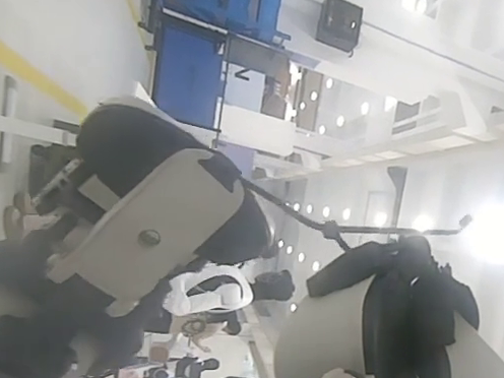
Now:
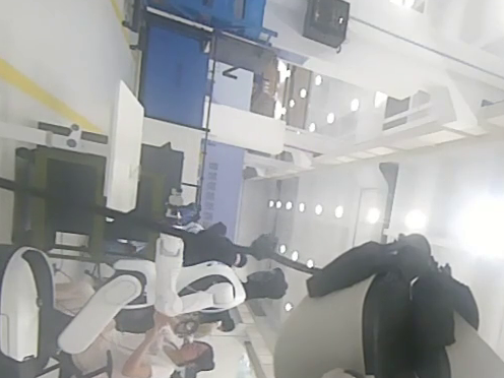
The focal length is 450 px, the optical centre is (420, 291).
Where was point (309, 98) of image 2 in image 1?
[319, 100]
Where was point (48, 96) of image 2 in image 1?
[65, 94]
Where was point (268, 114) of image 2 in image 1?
[279, 116]
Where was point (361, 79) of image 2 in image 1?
[371, 83]
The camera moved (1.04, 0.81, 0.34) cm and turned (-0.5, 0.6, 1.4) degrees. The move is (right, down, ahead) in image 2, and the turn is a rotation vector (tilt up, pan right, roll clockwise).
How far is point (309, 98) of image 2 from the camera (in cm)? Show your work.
Match in image 1: (319, 100)
Lens distortion: small
With the camera's turn undone = (319, 100) rotated by (0.5, -0.6, -1.4) degrees = (309, 97)
Disparity in y = 97 - 98 = -1 px, too small to triangulate
Estimated depth ≈ 847.8 cm
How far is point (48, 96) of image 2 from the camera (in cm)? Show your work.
Match in image 1: (65, 94)
Lens distortion: small
With the camera's turn undone = (65, 94) rotated by (0.5, -0.6, -1.4) degrees = (51, 97)
Disparity in x = 51 - 48 = 3 px, too small to triangulate
Estimated depth ≈ 307.1 cm
